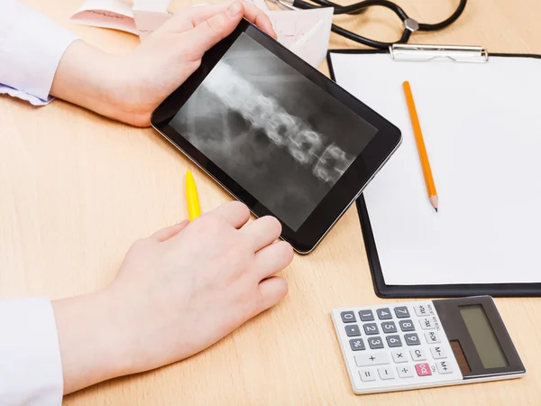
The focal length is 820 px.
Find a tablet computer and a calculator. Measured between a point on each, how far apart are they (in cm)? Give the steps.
Tablet computer: at (276, 133), depth ≈ 81.0 cm
Calculator: at (425, 345), depth ≈ 73.1 cm
Offset across the image ≈ 23.5 cm
Depth offset = 81.0 - 73.1 = 7.9 cm
Total distance = sqrt(offset across the image^2 + depth offset^2) = sqrt(23.5^2 + 7.9^2) = 24.8 cm
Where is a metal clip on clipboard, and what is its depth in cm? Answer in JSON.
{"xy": [437, 53], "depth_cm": 96.1}
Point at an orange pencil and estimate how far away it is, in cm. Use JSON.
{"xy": [420, 146], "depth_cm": 86.8}
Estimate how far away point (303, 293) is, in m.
0.77
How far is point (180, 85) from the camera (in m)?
0.85
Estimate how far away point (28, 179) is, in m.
0.80
